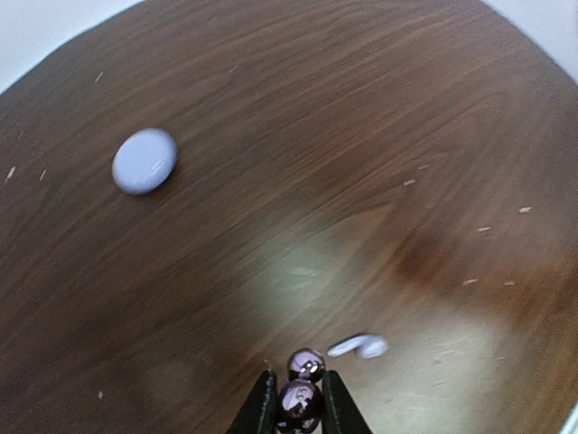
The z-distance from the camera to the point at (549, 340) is 18.7 cm.
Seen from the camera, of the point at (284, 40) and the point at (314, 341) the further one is the point at (284, 40).
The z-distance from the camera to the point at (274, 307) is 19.1 cm.
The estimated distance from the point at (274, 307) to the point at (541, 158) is 31.2 cm.
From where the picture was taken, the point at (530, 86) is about 29.4 cm away.
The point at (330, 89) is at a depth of 25.7 cm.
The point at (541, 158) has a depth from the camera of 25.1 cm.
